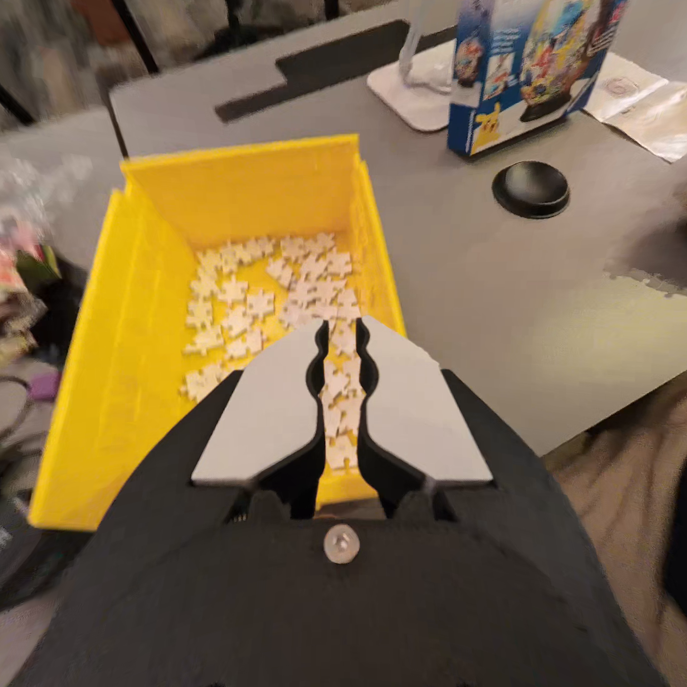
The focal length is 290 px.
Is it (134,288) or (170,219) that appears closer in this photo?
(134,288)

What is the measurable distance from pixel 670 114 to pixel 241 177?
22.83 inches

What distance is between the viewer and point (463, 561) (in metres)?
0.047

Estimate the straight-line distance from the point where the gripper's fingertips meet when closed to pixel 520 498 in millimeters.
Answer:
100

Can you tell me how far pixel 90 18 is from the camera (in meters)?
1.719

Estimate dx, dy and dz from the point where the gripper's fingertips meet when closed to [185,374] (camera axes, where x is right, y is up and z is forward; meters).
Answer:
(-0.155, -0.041, 0.140)

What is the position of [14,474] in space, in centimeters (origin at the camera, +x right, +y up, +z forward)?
(-30.2, -12.0, 26.5)

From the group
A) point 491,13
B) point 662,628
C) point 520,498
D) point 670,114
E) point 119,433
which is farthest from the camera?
point 670,114

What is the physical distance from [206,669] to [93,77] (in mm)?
2728

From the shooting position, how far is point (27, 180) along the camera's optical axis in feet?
1.223

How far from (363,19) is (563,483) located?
78.7 centimetres

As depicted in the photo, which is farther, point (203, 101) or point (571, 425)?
point (203, 101)

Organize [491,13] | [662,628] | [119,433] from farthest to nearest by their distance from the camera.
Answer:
[491,13]
[662,628]
[119,433]

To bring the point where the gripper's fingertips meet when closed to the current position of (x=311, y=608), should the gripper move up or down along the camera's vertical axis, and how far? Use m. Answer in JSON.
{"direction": "down", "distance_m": 0.049}

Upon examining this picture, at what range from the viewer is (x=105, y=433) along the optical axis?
0.195 meters

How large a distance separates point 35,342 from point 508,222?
54.9 cm

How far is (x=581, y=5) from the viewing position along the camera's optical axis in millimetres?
301

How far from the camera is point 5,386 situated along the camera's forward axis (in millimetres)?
298

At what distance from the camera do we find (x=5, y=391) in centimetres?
29.6

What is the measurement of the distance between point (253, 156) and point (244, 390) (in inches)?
9.92

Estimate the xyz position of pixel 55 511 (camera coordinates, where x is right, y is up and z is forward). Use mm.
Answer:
(-159, -93, 160)

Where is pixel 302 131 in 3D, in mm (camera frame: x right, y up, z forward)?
(-60, 308, 419)

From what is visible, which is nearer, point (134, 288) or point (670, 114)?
point (134, 288)

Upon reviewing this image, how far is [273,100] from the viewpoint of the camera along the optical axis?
17.65 inches

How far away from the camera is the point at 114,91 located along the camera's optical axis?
1.549ft

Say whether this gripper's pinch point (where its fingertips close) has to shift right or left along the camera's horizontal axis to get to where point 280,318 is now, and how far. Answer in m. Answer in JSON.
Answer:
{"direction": "left", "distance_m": 0.065}

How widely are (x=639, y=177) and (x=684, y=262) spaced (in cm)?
12.9
